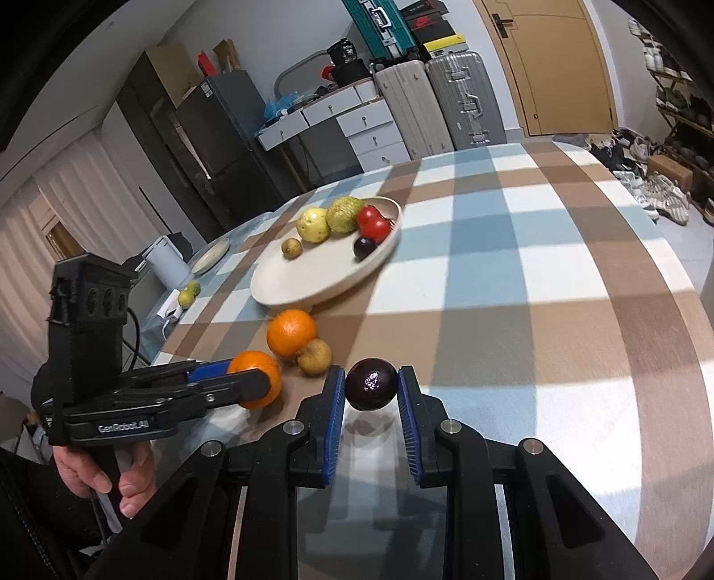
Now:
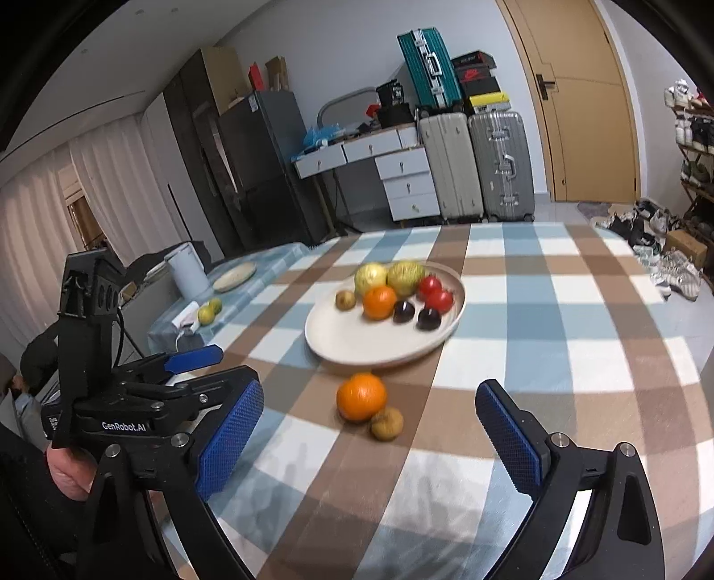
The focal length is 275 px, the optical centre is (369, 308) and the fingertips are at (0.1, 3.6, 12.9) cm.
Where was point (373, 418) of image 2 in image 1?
[297, 353]
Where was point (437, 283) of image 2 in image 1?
[376, 213]
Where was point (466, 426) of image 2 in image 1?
[398, 347]
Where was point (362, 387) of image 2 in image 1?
[285, 322]
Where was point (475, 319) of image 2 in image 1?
[417, 241]
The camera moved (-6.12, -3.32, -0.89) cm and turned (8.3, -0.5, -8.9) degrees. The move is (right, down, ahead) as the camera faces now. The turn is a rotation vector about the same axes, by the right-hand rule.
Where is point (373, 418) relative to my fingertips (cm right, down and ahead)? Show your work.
Same point in image 1: (297, 353)
Lens distortion: small
With the camera's turn undone = (297, 353) rotated by (-8.3, 0.5, 8.9) degrees = (288, 383)
Shift in x = 288 - 373 = -85 px
Pixels from centre = 288 - 369 = -81 px
Depth = (focal length × move right - pixels from centre × move ahead) / shift = (275 × (-6.12) - (-81) × (-0.89)) / (-85) = (-1683 - 72.09) / (-85) = -1755.09 / (-85) = 20.6 cm
Right of the camera ≈ 0.3 cm
Down from the camera ≈ 8.8 cm
Offset = (right, down, depth) - fingertips = (0.3, 8.8, 20.6) - (0.1, 3.6, 12.9) = (0.2, 5.2, 7.7) cm
Between the fingers? no
